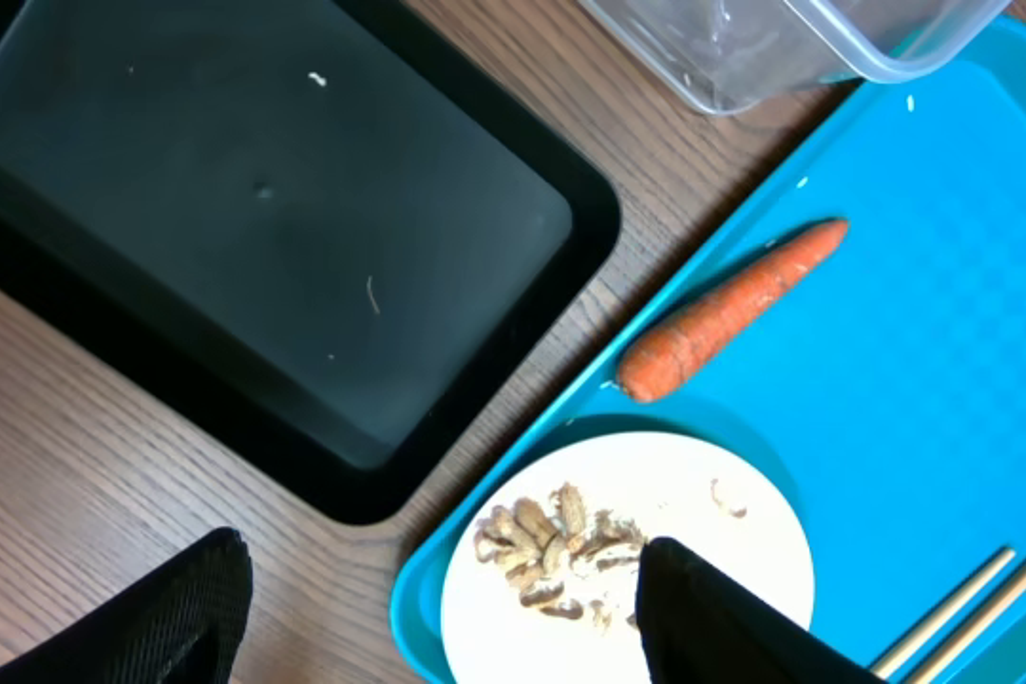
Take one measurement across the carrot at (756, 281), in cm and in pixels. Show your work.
Actual size ≈ 12.4 cm
Edge pixels: (626, 390), (827, 222)
Size in pixels = √((827 - 626)² + (390 - 222)²) = 262 px
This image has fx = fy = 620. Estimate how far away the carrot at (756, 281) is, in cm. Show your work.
Distance from the camera = focal length × actual size / size in pixels = 620 × 12.4 / 262 = 29.3 cm
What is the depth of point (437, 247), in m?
0.286
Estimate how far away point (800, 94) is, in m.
0.283
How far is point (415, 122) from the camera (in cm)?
27.5
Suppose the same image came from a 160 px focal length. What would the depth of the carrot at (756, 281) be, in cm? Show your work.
Distance from the camera = focal length × actual size / size in pixels = 160 × 12.4 / 262 = 7.6 cm
